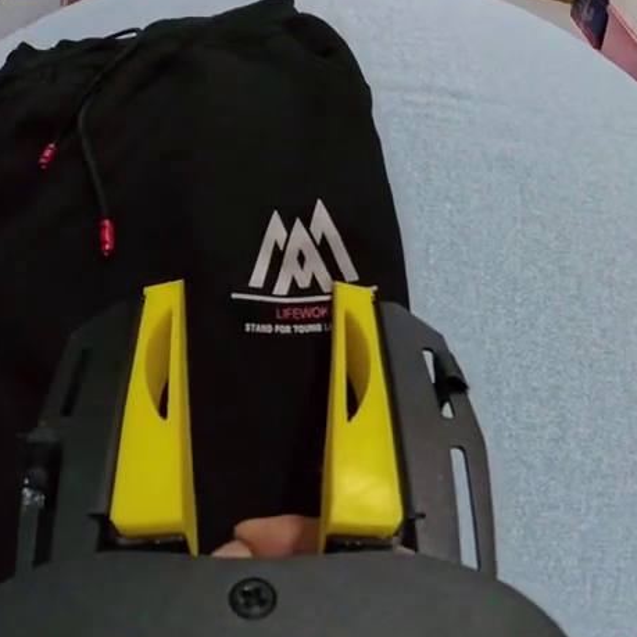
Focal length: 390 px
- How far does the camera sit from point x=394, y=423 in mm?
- 79 millimetres.
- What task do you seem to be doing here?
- Handling or folding clothing
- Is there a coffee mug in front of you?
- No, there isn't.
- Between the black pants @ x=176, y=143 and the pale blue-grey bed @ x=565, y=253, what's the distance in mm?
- 182 millimetres.
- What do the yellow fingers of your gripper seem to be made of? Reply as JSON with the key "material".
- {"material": "plastic"}
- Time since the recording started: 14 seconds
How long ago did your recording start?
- Your recording started 14 seconds ago.
